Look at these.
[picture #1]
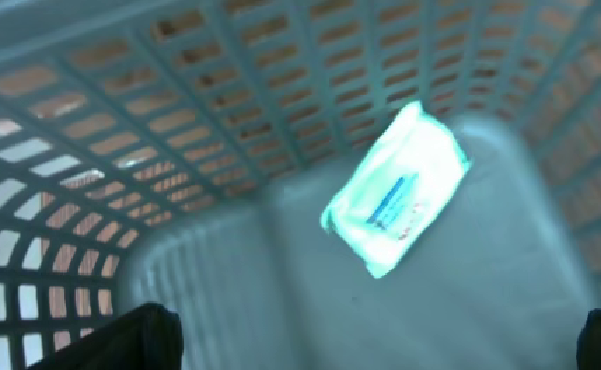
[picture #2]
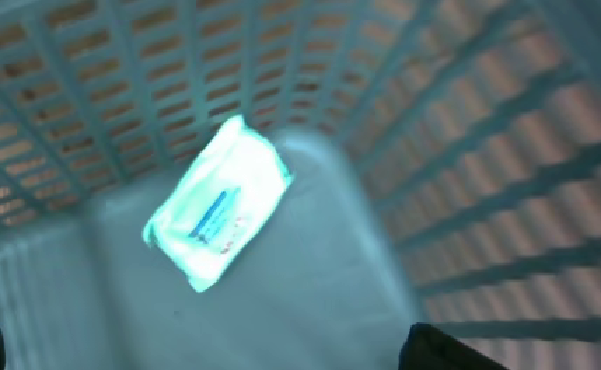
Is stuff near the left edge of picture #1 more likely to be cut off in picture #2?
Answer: yes
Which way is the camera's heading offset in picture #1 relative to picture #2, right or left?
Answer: left
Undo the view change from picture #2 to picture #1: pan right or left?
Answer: right
